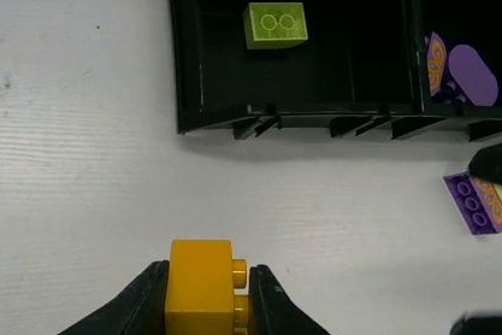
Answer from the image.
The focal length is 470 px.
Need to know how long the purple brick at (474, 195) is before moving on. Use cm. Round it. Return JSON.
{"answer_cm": 6}
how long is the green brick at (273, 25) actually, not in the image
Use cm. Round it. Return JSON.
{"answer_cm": 5}
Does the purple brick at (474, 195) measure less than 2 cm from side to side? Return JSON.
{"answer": false}
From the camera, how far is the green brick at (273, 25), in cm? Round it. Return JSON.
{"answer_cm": 38}
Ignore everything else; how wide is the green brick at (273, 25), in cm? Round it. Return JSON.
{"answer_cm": 4}
